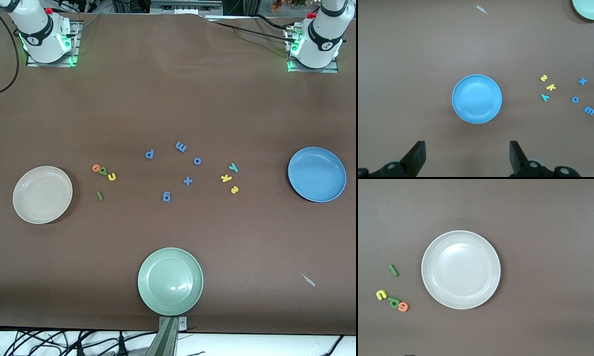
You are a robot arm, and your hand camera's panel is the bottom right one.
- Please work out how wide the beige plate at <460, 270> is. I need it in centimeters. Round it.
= 20
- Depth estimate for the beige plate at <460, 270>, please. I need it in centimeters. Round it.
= 57
